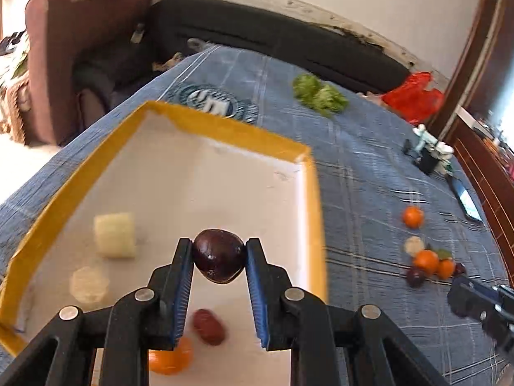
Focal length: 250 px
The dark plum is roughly 2.6 cm across.
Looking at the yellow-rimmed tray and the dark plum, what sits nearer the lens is the dark plum.
